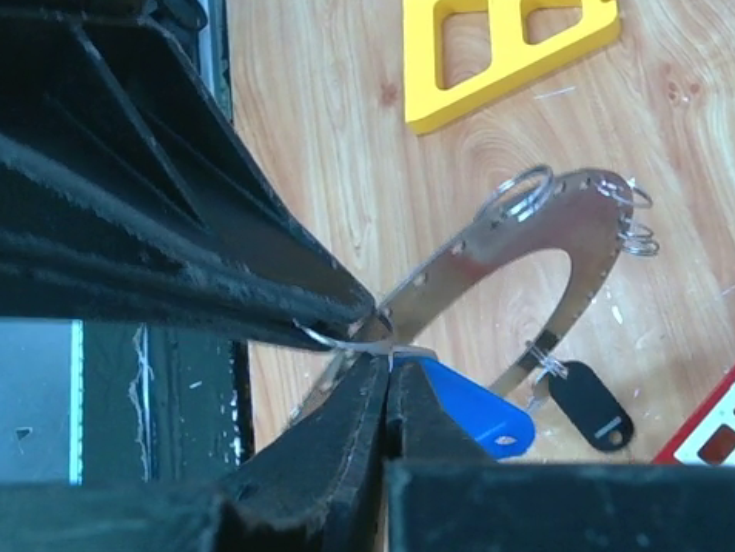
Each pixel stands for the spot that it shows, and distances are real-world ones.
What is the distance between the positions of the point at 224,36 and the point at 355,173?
0.180 metres

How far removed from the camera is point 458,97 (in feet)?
1.230

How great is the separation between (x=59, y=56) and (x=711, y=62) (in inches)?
12.47

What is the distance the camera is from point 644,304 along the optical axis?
30.8 centimetres

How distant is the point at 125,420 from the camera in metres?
0.426

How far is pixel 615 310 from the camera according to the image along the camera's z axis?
1.030ft

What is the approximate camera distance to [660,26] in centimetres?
34.8

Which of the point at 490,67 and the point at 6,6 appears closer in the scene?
the point at 6,6

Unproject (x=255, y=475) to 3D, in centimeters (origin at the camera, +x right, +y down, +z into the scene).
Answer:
(-1.4, 2.5, 8.2)

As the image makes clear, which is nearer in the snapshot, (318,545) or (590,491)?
(590,491)

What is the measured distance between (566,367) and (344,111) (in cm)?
21.9

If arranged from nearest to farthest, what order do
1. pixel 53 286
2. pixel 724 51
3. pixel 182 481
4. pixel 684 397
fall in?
pixel 53 286
pixel 684 397
pixel 724 51
pixel 182 481

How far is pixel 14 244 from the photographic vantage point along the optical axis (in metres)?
0.108

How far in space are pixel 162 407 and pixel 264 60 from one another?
24.6 cm

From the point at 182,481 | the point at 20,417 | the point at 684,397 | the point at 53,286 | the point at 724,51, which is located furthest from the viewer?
the point at 20,417

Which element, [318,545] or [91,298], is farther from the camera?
[91,298]

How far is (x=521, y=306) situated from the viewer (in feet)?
1.101

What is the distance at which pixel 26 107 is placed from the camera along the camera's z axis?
0.424 feet

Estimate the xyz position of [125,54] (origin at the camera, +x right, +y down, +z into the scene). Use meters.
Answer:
(-0.050, -0.046, 0.143)

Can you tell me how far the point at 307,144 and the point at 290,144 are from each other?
0.013 m

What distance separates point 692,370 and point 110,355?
0.355 metres

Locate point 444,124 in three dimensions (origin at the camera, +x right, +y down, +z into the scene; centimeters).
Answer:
(4.6, -8.9, 39.0)

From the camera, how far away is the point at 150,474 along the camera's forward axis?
0.404 metres
